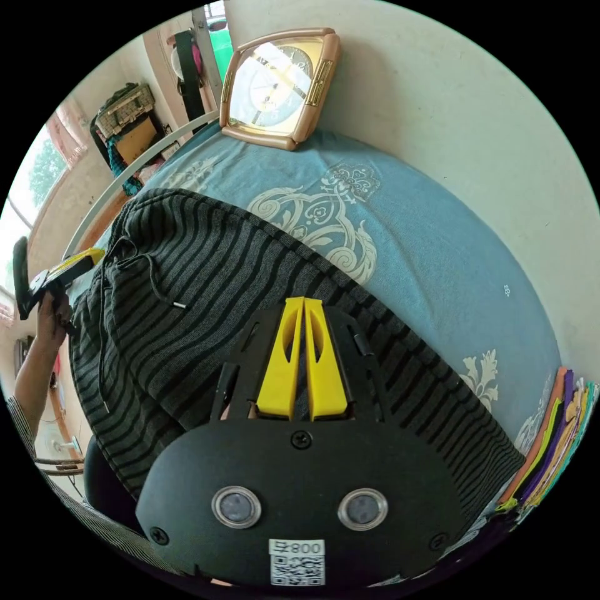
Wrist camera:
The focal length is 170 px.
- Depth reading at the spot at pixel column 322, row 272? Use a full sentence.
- The camera is separated from the spot at pixel column 322, row 272 by 21.2 cm.
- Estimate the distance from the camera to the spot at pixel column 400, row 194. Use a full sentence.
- The depth of the spot at pixel column 400, row 194 is 27.2 cm.
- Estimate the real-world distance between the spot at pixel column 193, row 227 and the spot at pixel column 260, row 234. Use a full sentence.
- The estimated distance from the spot at pixel column 260, row 234 to the spot at pixel column 193, row 227 is 12.8 cm.
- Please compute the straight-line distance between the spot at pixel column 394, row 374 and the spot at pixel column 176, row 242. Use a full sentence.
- Between the spot at pixel column 394, row 374 and the spot at pixel column 176, row 242, the distance is 38.6 cm.
